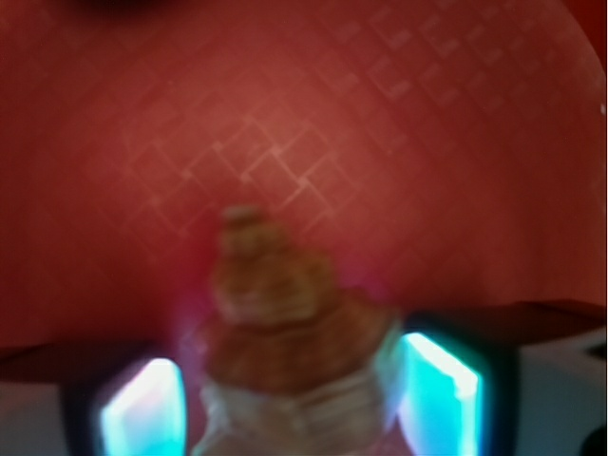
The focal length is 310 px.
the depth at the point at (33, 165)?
That's 6.5 centimetres.
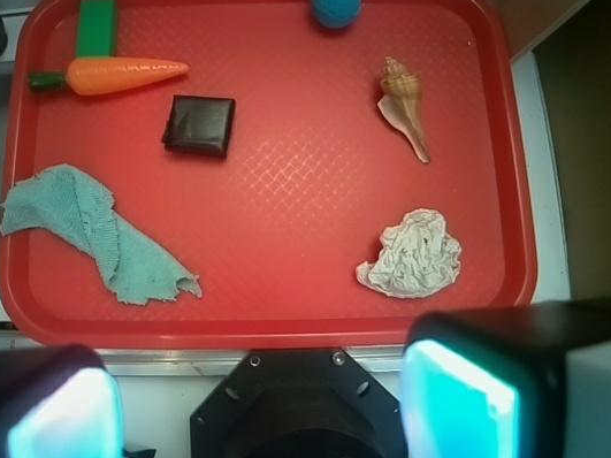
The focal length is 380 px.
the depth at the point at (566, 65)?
That's 30.3 centimetres.
